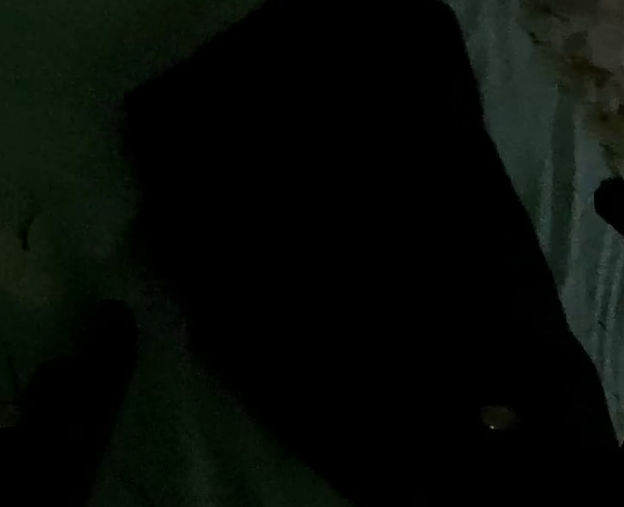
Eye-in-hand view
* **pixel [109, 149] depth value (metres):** 0.125
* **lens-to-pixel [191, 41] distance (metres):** 0.148
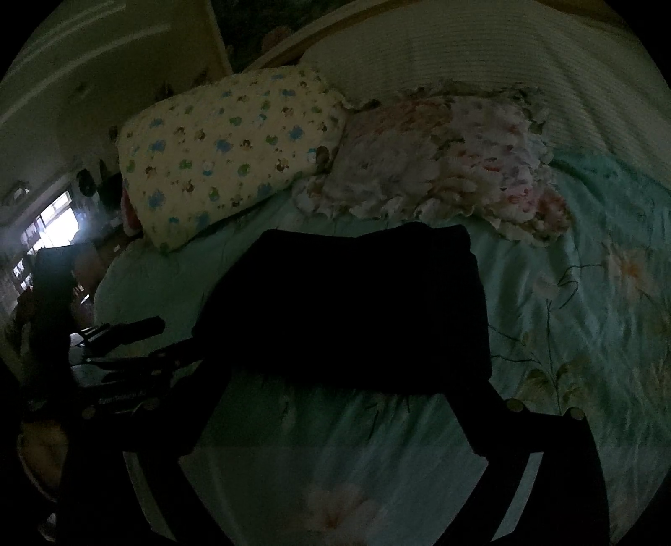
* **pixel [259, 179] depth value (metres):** 0.469
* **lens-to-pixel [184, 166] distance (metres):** 0.401
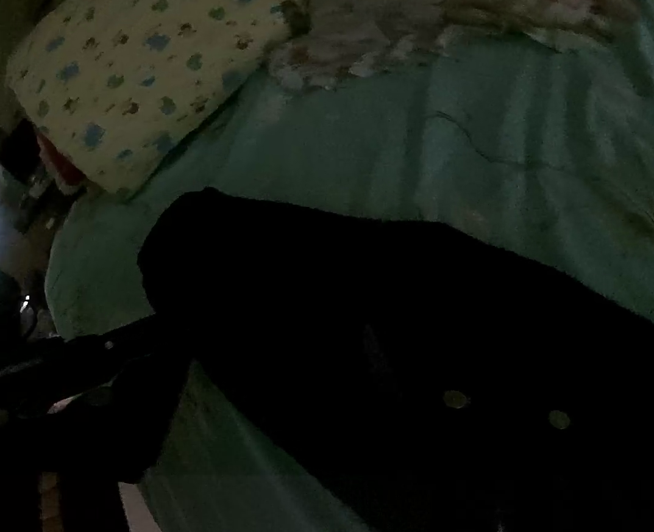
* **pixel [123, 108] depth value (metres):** 0.430
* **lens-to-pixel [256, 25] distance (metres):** 0.462
